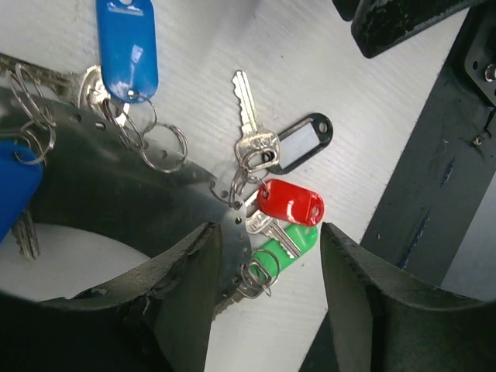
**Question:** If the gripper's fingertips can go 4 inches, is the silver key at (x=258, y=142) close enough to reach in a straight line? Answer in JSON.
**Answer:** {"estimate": true}

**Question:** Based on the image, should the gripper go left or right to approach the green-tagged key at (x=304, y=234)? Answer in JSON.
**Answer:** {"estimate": "right"}

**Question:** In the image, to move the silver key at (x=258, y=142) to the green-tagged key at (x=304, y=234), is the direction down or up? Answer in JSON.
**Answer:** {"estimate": "down"}

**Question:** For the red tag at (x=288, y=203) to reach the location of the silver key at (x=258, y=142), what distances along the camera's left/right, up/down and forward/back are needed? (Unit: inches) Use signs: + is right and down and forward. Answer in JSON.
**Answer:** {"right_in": -0.7, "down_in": -1.3, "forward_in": -0.5}

